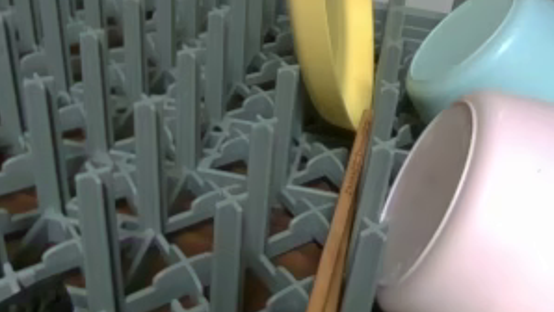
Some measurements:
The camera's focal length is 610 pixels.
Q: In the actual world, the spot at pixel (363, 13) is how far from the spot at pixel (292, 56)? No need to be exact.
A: ~0.07 meters
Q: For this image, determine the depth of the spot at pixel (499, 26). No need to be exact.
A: ~0.33 meters
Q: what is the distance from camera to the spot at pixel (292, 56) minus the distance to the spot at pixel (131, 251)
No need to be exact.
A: ~0.16 meters
